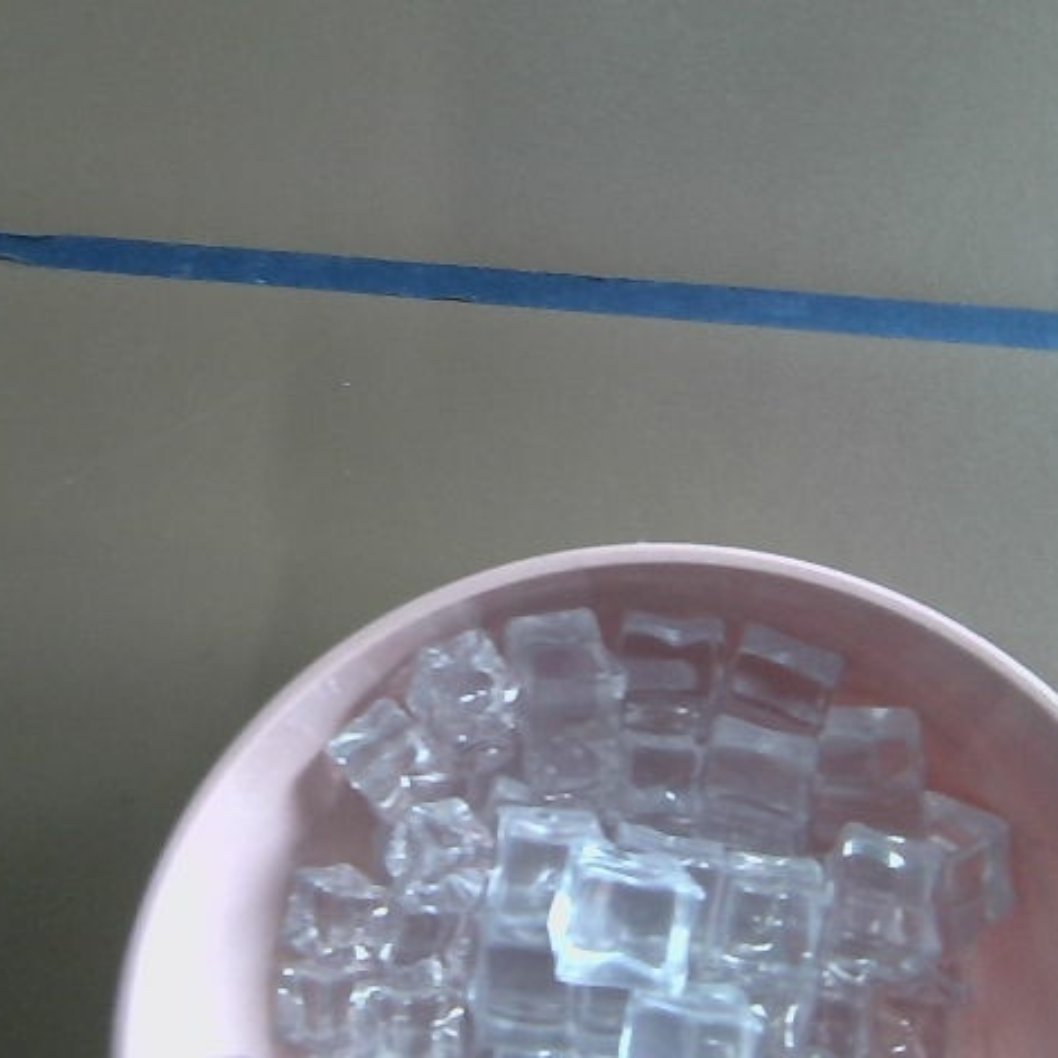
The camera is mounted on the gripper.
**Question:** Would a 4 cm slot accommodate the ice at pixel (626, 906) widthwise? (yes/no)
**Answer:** yes

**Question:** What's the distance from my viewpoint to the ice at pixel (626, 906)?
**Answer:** 0.224 m

